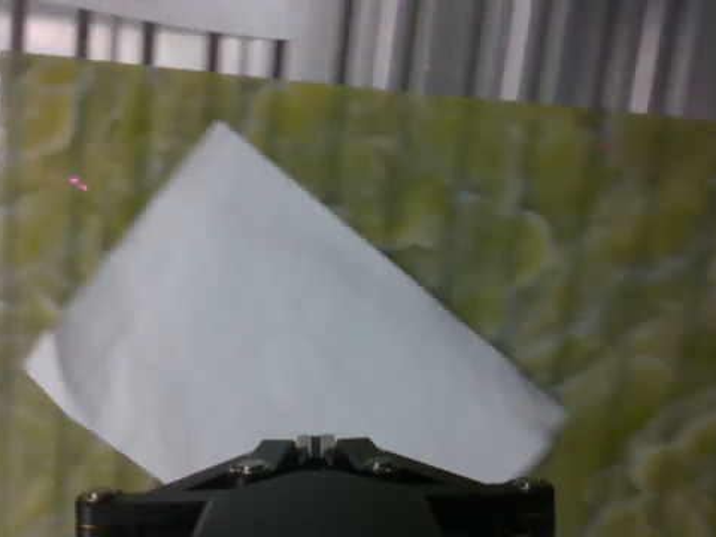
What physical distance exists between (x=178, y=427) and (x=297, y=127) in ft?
0.673

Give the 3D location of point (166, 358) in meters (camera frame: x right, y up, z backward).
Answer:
(-0.122, -0.057, -0.424)

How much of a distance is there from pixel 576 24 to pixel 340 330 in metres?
0.230

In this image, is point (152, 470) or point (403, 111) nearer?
point (403, 111)

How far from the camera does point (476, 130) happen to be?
0.408 meters

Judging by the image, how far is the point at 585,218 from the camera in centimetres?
41.8

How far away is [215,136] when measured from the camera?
403mm

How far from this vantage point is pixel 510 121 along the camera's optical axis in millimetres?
408

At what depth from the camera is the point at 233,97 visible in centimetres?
40.0

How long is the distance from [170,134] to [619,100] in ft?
0.883

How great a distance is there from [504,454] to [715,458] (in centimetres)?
13.5

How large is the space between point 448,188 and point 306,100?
10.1cm

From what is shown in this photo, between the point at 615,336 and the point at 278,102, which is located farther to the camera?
the point at 615,336

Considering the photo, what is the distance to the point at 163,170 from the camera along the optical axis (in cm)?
40.5

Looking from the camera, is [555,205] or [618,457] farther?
[618,457]

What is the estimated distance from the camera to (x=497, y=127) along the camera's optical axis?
40.8cm

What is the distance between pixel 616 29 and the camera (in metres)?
0.403

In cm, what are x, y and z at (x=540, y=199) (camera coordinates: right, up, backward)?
(11.1, 4.2, -41.6)

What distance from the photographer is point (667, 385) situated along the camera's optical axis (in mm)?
437

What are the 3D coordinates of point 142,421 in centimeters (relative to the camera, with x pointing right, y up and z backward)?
(-13.8, -9.8, -42.9)

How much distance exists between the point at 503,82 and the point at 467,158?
0.160 feet
